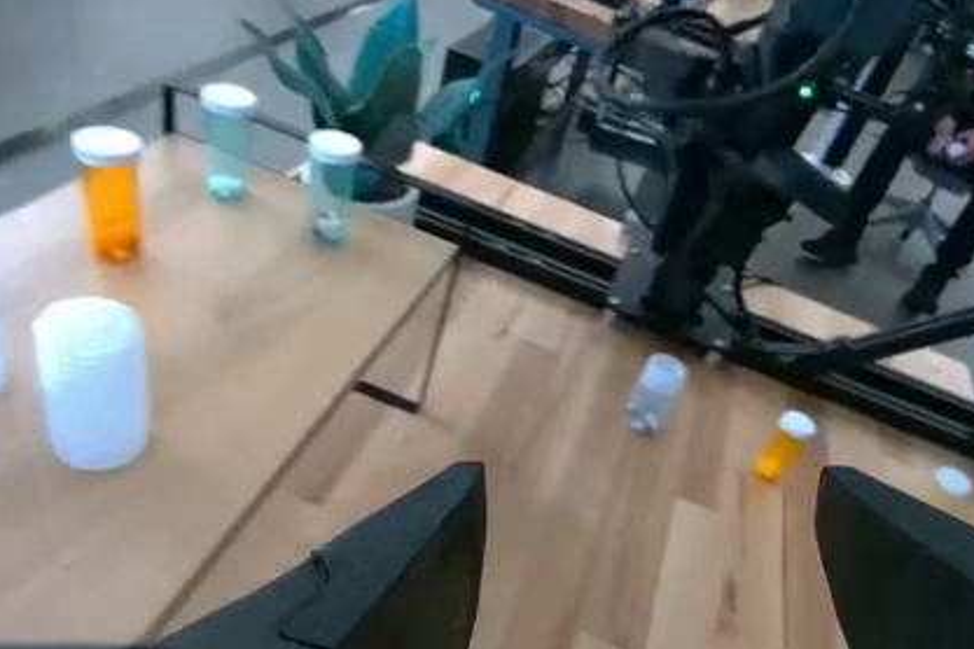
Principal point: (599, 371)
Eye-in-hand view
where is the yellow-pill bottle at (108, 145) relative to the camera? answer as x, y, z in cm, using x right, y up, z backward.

(-22.7, 10.4, -34.7)

